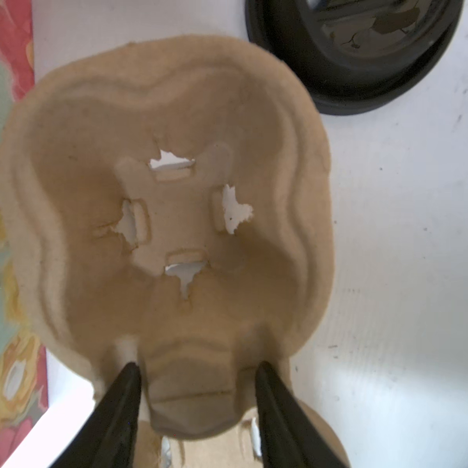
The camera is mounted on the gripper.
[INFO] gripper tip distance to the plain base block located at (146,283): plain base block not visible
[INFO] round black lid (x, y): (353,53)
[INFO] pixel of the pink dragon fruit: pink dragon fruit not found
